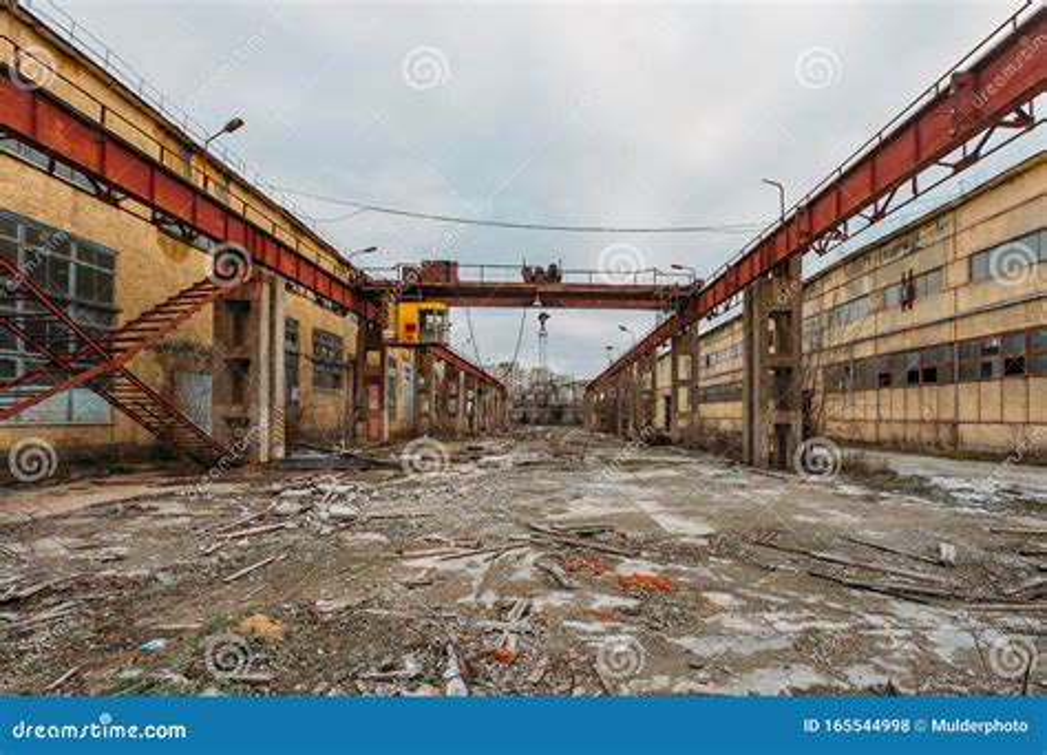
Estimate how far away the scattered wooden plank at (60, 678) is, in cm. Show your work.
Opposite edges: (45, 692), (80, 666)
Physical span ≈ 25.2 cm
Apparent span = √((80 − 45)² + (692 − 666)²) = 44 px
Focal length ≈ 540 px
Depth = focal length × physical span ÷ apparent span = 540 × 25.2 ÷ 44 = 309.3 cm
